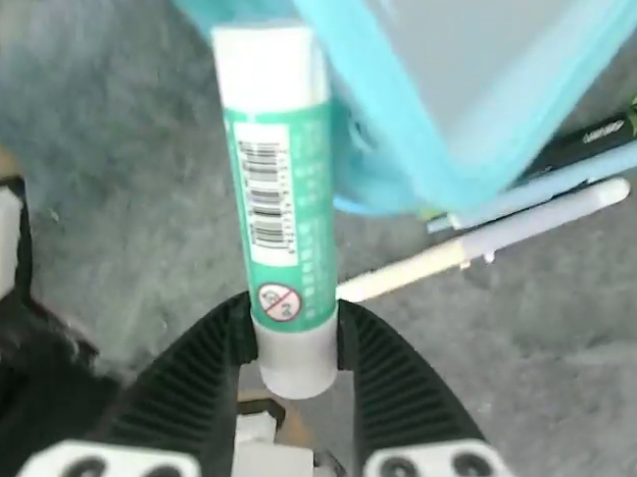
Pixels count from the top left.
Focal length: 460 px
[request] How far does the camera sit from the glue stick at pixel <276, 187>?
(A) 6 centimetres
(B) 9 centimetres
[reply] B
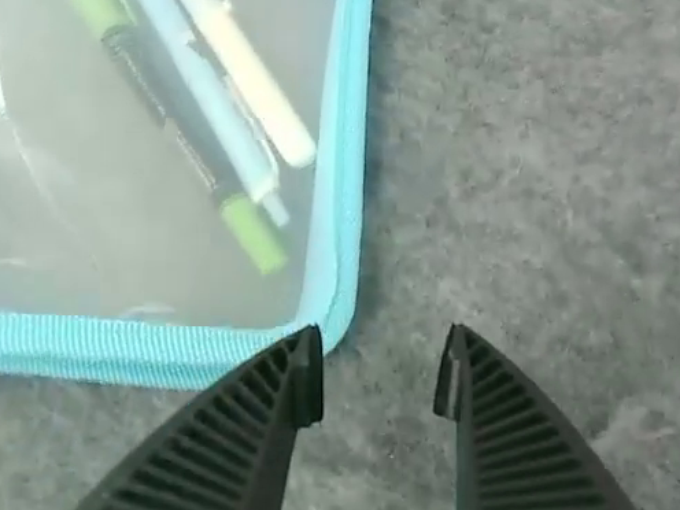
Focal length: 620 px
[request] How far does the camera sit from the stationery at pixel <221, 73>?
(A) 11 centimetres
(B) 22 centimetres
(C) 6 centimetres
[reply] B
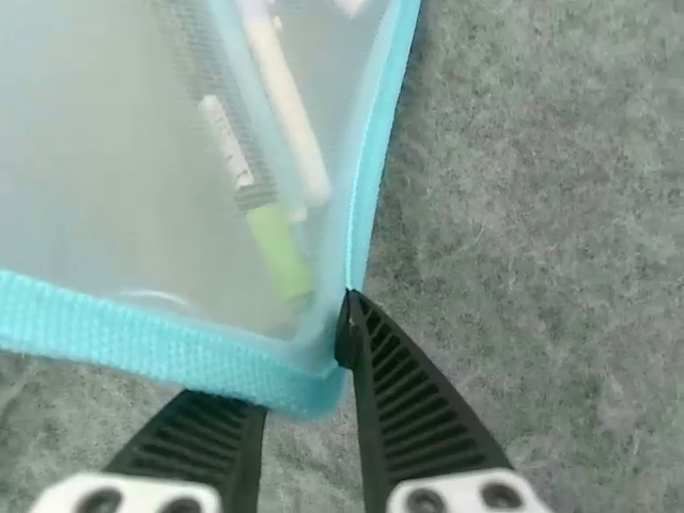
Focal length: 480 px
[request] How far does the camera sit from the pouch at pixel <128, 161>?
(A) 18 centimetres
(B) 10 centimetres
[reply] A
